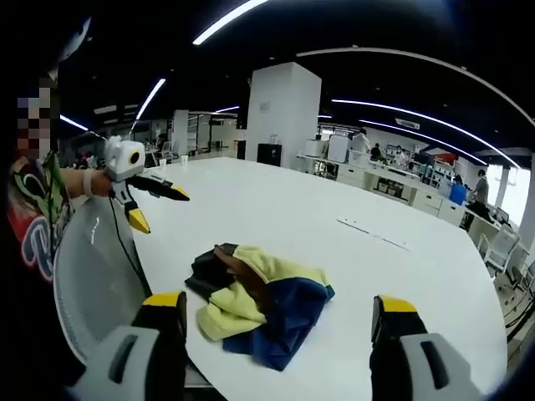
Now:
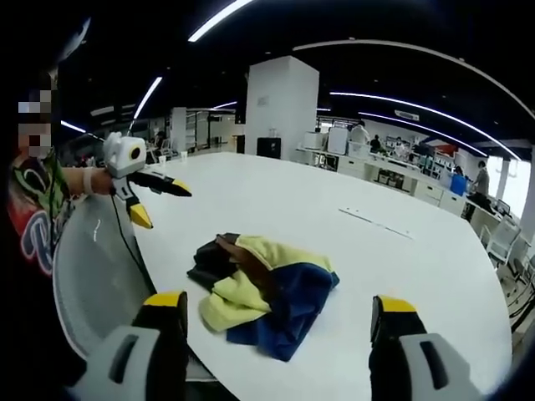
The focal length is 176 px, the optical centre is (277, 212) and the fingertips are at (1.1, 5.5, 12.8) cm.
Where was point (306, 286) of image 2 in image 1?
[302, 300]
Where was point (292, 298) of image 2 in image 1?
[288, 311]
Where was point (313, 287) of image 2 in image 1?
[308, 301]
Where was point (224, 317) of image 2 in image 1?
[221, 326]
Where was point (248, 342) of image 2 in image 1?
[244, 352]
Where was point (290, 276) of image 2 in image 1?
[286, 289]
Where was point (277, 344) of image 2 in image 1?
[271, 354]
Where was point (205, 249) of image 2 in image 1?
[203, 258]
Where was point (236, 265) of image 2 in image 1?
[234, 276]
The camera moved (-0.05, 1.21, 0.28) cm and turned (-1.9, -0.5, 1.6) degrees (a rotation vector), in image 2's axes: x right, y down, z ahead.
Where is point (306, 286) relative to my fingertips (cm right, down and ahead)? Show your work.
Match in image 1: (302, 300)
Lens distortion: small
Corrected for the turn = (302, 300) rotated by (1.9, 0.5, -1.6) degrees = (305, 292)
Shift in y = 292 - 286 = 6 px, too small to triangulate
Depth ~ 20.9 cm
Right of the camera ~ 3.8 cm
Down from the camera ~ 9.4 cm
From the fingertips = (right, down, depth) - fingertips = (3.8, 9.4, 20.9) - (1.1, 5.5, 12.8) = (2.7, 3.9, 8.1) cm
If I closed now, would that point be between the fingertips? no
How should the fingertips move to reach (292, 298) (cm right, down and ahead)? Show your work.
Match in image 1: (288, 311)
Lens distortion: too large to triangulate
Depth ~ 20.4 cm
Right of the camera ~ 2.0 cm
Down from the camera ~ 10.9 cm
From the fingertips = (right, down, depth) - fingertips = (2.0, 10.9, 20.4) - (1.1, 5.5, 12.8) = (0.9, 5.4, 7.6) cm
If I closed now, would that point be between the fingertips? no
